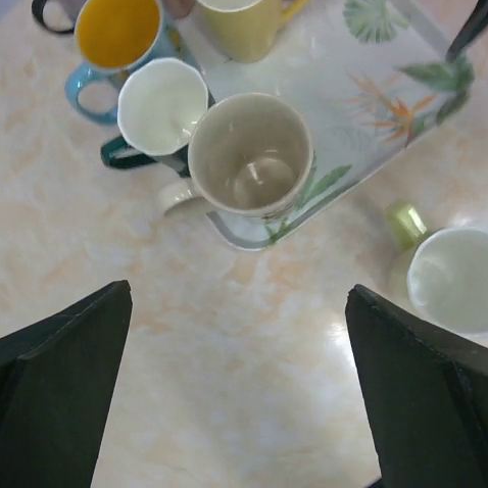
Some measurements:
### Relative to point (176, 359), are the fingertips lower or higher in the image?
Higher.

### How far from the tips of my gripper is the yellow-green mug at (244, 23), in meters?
Approximately 0.303 meters.

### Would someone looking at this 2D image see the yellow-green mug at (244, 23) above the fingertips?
Yes.

